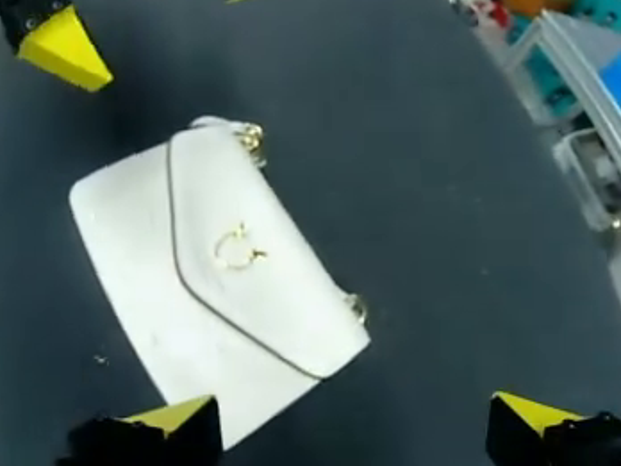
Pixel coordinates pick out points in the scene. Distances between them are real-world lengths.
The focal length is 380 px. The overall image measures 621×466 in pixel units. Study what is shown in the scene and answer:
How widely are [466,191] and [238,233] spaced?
0.795 feet

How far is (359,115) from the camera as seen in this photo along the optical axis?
1.219 feet

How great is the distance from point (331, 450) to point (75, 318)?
0.224 meters

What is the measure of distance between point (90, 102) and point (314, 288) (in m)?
0.298

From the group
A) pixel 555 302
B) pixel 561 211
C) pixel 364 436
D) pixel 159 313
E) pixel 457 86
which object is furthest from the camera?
pixel 457 86

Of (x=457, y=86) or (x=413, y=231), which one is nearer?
(x=413, y=231)

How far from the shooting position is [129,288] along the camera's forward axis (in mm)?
212

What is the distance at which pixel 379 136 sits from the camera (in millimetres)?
366

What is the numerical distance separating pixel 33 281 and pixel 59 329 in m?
0.050

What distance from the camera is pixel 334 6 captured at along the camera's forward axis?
0.439 m

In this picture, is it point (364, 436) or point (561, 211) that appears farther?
point (561, 211)

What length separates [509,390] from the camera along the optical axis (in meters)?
0.292

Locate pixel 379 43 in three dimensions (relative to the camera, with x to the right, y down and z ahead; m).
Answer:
(0.079, -0.237, 0.423)

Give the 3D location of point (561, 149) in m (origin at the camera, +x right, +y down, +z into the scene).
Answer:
(0.768, -0.279, 0.971)

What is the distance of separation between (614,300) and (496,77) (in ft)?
1.122

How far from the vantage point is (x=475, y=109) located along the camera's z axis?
41.3cm

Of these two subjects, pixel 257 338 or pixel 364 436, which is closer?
pixel 257 338

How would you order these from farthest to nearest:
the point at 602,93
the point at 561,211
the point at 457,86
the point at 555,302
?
the point at 602,93 → the point at 457,86 → the point at 561,211 → the point at 555,302

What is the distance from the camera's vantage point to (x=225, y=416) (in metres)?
0.202

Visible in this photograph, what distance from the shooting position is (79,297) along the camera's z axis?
0.853 ft

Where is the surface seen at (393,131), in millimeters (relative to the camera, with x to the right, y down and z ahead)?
(83, -105, 372)

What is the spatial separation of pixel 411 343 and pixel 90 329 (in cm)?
26.1

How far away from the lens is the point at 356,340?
237 mm
